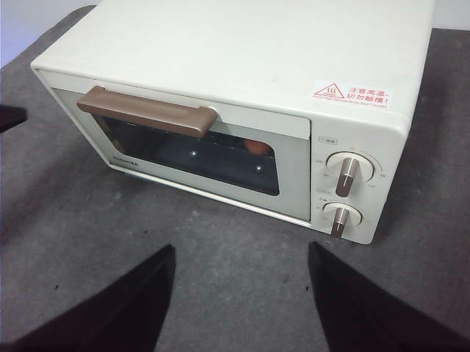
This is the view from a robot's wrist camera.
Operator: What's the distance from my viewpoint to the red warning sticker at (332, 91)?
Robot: Approximately 0.242 m
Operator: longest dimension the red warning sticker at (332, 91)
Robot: Approximately 0.053 m
